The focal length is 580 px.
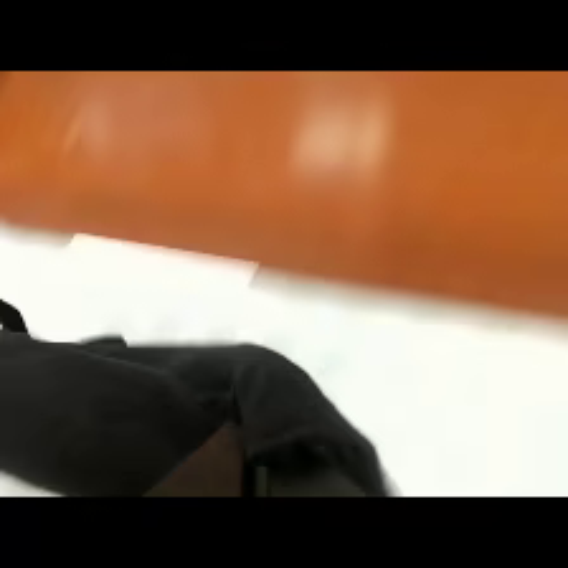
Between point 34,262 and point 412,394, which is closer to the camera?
point 412,394

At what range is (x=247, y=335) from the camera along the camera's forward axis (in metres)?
0.733

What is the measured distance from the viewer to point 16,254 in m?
0.898

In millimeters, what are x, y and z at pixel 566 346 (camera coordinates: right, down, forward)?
(340, 33, 620)

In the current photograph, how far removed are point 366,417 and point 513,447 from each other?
15.0cm

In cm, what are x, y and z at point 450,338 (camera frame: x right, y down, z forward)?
(23.3, 2.6, 66.5)

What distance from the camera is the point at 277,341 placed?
0.720 m

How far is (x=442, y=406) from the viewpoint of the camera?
0.632 m

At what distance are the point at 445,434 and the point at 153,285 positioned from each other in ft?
1.387

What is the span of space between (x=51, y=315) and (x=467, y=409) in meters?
0.556

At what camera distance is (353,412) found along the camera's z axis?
65.4 centimetres

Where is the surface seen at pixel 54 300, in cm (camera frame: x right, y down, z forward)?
(-27.5, -2.2, 83.3)

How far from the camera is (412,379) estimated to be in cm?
65.5

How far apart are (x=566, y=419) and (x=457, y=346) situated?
0.129 m

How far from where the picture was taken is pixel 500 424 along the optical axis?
0.609 meters

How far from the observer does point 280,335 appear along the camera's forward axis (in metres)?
0.721

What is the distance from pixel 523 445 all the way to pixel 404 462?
119mm

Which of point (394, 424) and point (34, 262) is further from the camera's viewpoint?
point (34, 262)

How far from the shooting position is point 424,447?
61.7 cm

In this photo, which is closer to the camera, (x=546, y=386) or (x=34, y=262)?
(x=546, y=386)

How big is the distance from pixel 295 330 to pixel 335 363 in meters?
0.068
